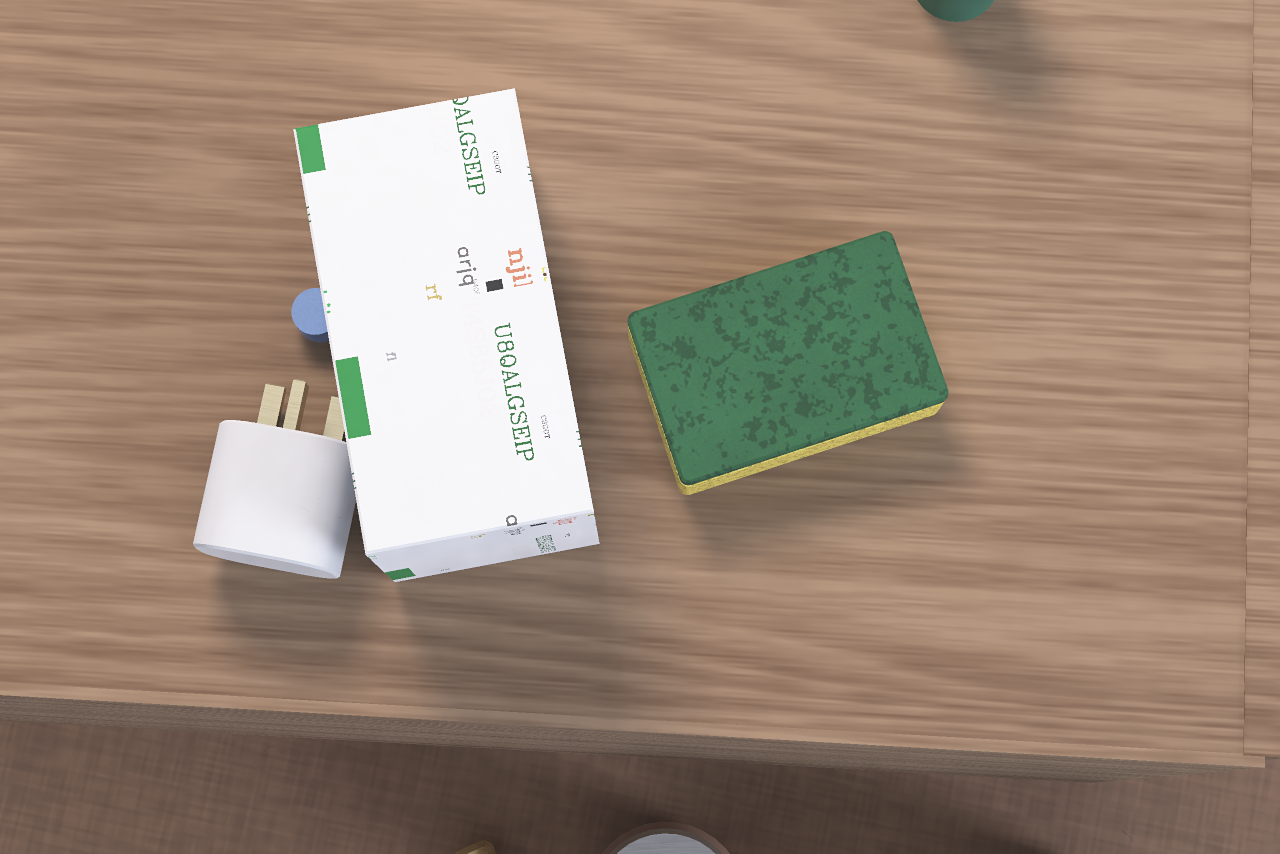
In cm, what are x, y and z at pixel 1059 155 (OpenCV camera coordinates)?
(14.1, -9.1, 78.5)

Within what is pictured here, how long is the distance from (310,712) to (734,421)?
0.547ft

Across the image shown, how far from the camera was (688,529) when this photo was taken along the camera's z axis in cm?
76.5

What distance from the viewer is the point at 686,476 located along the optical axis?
738mm

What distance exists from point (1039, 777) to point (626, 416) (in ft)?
1.10

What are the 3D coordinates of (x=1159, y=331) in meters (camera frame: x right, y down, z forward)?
(0.173, -0.032, 0.775)

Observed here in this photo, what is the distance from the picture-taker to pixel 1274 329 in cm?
77.5

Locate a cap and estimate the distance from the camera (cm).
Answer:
[310, 315], 76.4 cm

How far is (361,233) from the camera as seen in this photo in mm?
698

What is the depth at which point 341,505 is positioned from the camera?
734mm

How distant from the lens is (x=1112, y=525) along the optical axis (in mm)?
765

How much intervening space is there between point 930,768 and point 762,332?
0.968 ft

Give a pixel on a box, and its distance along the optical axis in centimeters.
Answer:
(445, 337), 69.3 centimeters

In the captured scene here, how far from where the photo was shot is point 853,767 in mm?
1022

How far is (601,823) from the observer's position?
3.436ft

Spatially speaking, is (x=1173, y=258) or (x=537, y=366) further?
(x=1173, y=258)

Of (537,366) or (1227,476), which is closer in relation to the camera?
(537,366)

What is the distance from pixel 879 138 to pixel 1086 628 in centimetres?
17.7

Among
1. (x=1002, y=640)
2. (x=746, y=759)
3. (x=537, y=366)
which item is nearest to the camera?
(x=537, y=366)
